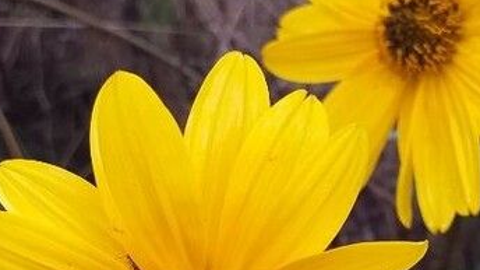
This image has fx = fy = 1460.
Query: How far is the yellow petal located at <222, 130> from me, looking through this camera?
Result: It's roughly 202 millimeters from the lens.
